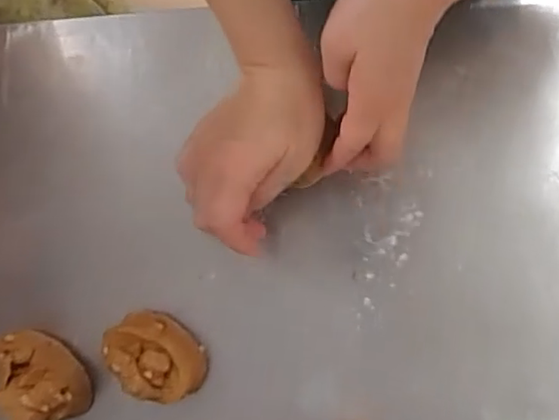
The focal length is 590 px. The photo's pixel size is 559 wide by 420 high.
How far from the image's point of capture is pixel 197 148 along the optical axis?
1.322ft

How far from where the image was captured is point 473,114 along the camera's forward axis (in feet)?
1.422

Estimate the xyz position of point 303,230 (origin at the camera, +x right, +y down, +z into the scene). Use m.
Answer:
(0.020, 0.015, 0.453)

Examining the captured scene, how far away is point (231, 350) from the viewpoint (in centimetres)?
45.6

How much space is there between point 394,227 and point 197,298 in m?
0.156

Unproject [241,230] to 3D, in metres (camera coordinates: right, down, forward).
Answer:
(-0.022, 0.012, 0.384)

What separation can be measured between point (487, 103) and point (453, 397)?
0.219 meters

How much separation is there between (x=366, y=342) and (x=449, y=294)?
2.74 inches

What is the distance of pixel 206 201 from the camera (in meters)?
0.386

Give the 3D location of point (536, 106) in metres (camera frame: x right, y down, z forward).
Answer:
(0.200, -0.080, 0.427)

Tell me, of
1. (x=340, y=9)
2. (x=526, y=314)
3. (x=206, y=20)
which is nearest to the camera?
(x=340, y=9)

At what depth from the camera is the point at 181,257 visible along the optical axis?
0.466 metres

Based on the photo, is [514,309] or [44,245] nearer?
[514,309]

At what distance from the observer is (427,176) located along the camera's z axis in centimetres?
43.3

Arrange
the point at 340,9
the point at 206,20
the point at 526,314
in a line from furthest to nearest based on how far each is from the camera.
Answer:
the point at 206,20 → the point at 526,314 → the point at 340,9

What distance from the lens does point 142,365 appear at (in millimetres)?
413

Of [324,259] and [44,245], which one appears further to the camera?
[44,245]

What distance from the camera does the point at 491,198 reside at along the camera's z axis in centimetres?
42.9

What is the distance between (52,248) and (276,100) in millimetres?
231

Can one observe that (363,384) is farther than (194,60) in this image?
No

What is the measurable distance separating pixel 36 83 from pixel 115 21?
79mm

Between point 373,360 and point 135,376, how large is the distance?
0.157 meters

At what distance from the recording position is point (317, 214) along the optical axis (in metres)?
0.451
